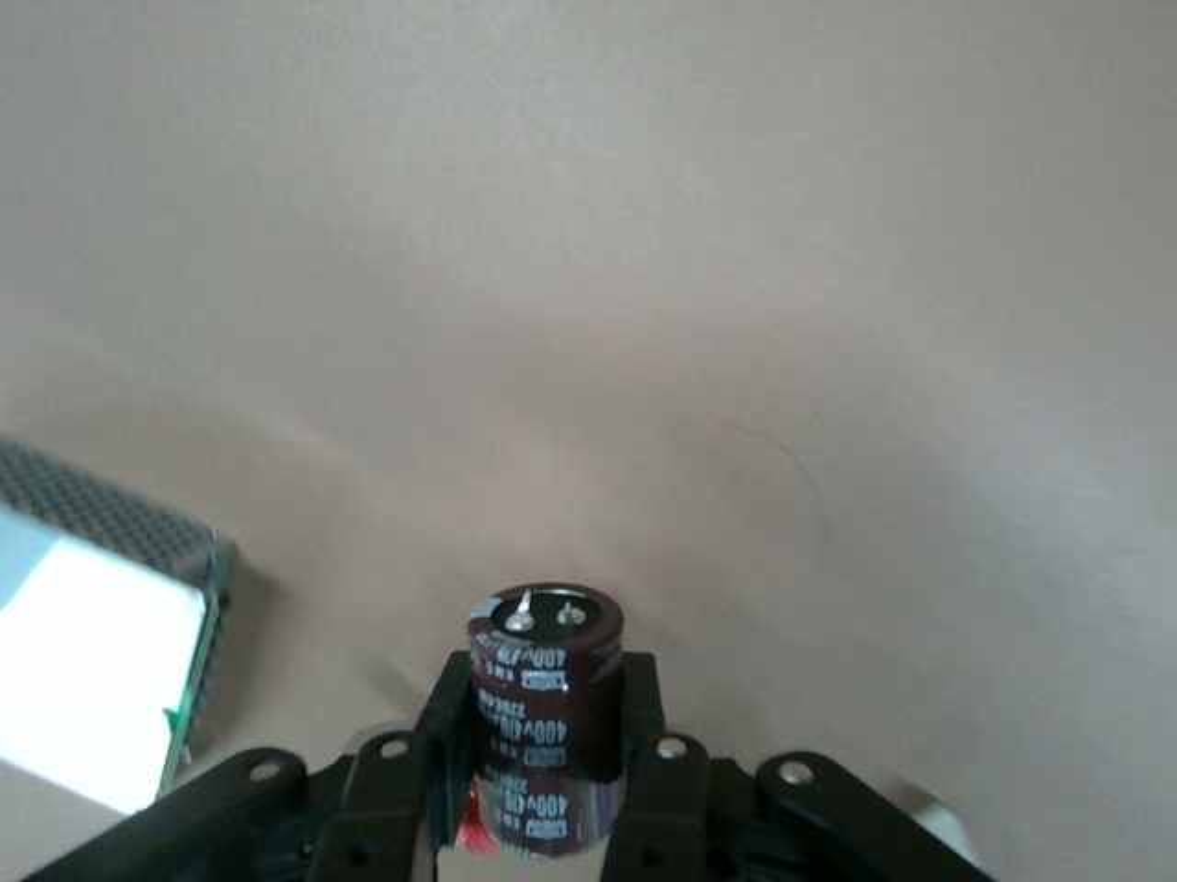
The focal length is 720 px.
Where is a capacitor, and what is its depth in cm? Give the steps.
Position in the image: (545, 638)
Endpoints: (479, 719), (620, 719)
Apparent span = 620 - 479 = 141 px
Physical span ≈ 2.7 cm
Distance from the camera = focal length * physical span / apparent span = 720 * 2.7 / 141 = 13.8 cm
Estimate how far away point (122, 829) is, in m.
0.10
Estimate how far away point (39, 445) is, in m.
0.27
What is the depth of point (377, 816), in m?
0.09
